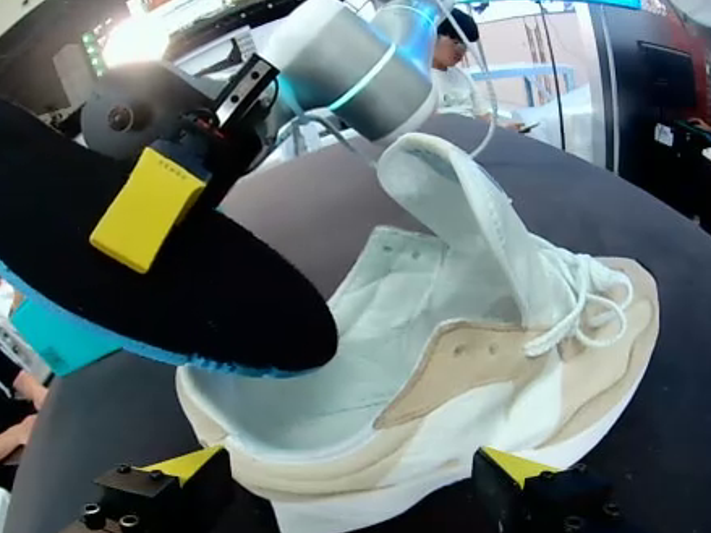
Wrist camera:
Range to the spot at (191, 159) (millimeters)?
118 millimeters
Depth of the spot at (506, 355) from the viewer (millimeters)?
109 millimeters
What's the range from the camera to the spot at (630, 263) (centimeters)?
17 centimeters
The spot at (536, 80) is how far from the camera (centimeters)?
221 centimeters
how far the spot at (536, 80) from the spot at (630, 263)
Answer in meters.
2.87 meters
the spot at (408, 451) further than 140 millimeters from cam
No
